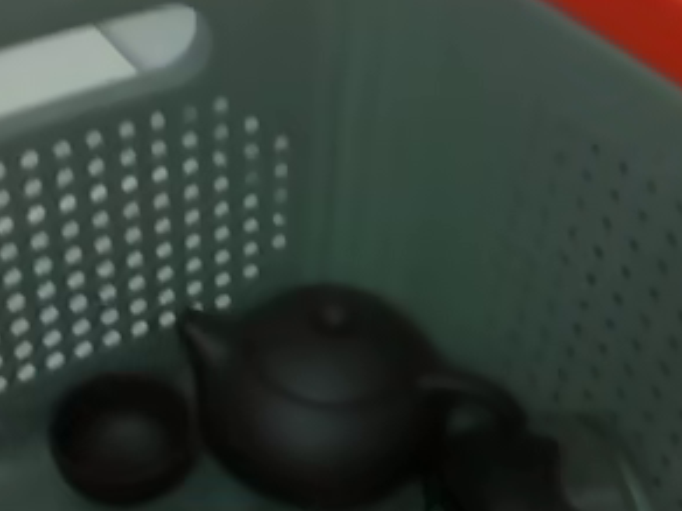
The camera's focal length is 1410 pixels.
Pixel [636, 199] and pixel [237, 276] differ in depth, and the closer of them is pixel [636, 199].
Pixel [17, 353] has a depth from the camera of 43.0 centimeters.
The depth at the black teapot near [323, 395] is 41.6 centimeters.
